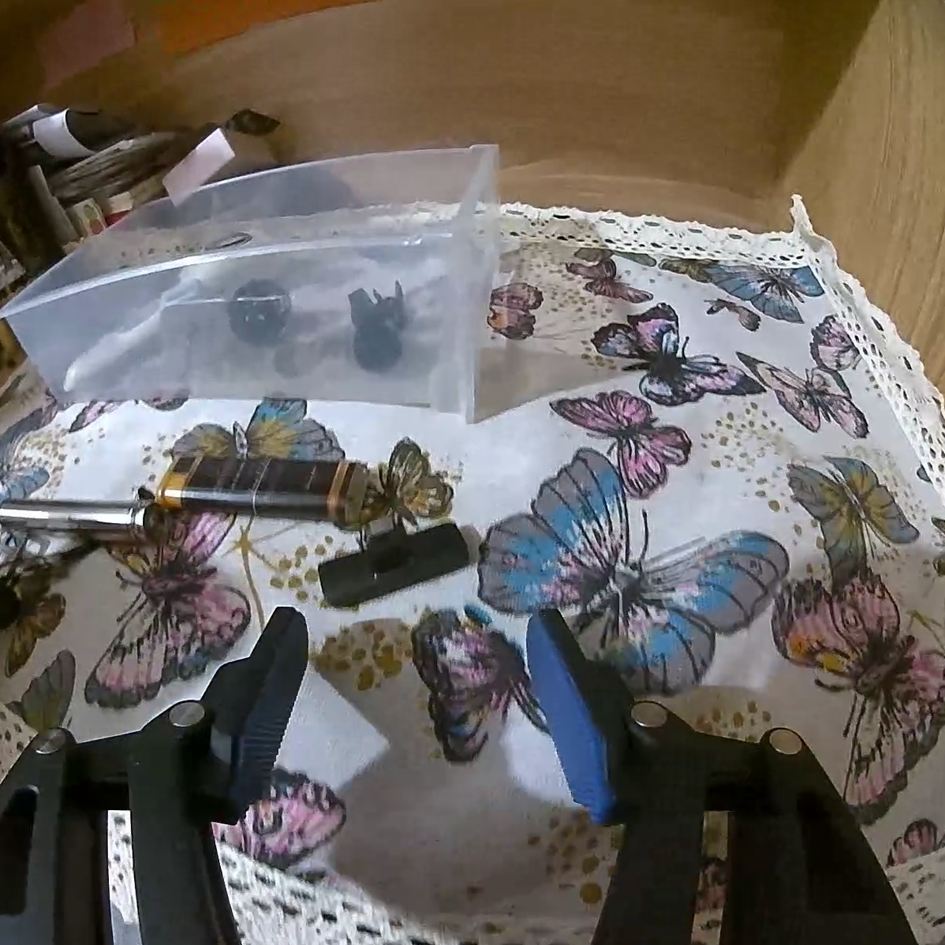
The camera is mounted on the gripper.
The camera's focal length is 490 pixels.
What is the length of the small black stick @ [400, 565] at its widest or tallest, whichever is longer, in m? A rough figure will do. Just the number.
0.04
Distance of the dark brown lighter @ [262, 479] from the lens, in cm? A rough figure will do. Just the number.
16
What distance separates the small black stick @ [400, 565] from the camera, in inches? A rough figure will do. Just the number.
6
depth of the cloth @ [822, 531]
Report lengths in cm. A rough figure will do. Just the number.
12
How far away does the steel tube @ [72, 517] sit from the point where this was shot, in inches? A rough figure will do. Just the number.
6
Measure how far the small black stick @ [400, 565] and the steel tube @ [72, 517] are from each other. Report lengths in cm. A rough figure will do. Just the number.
13
